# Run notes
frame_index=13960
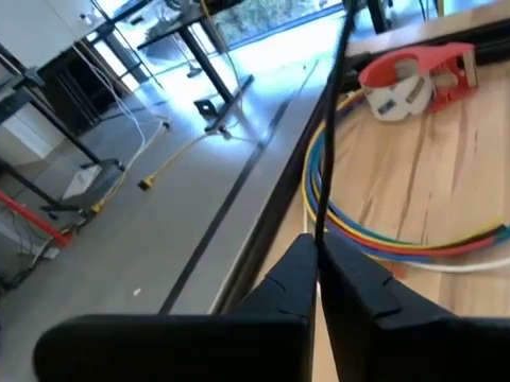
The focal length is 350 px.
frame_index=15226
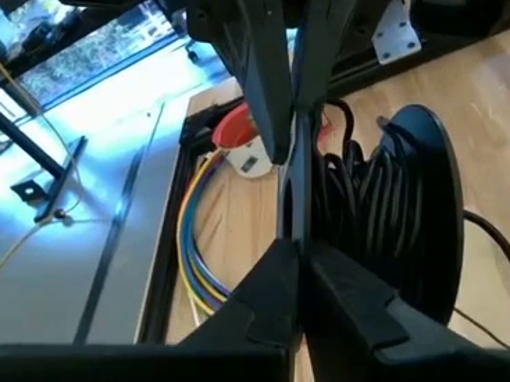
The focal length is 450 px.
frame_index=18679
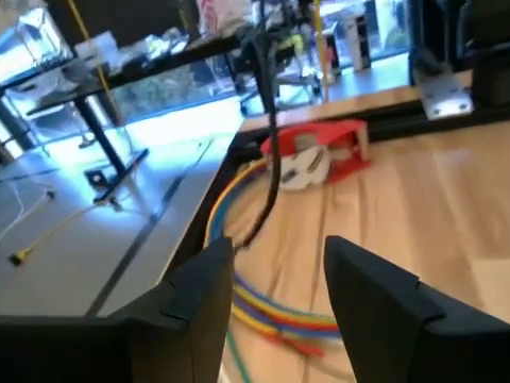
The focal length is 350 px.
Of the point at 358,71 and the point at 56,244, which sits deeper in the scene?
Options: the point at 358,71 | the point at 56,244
the point at 358,71
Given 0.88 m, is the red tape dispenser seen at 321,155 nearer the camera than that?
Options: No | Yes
Yes
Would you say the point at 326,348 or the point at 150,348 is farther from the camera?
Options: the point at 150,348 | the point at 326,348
the point at 326,348
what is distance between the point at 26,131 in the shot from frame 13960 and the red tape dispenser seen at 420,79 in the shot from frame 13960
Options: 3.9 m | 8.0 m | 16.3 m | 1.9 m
3.9 m
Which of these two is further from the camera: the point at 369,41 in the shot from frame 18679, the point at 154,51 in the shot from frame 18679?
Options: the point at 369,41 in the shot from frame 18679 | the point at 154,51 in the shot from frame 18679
the point at 369,41 in the shot from frame 18679
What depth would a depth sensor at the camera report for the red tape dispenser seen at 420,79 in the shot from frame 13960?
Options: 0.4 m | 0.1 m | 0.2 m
0.4 m
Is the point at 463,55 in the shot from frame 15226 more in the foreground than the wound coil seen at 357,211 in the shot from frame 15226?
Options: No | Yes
No
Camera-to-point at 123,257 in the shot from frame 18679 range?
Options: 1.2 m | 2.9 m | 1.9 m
1.9 m
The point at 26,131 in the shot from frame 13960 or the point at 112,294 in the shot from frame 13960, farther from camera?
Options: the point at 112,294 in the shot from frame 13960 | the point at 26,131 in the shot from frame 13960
the point at 26,131 in the shot from frame 13960
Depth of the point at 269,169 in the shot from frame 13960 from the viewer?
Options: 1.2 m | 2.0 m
2.0 m
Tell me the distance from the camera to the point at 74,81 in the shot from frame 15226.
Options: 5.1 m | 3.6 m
3.6 m
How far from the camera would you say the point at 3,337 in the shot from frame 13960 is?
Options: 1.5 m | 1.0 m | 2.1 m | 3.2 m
2.1 m
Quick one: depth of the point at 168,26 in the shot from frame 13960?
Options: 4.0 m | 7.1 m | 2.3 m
2.3 m
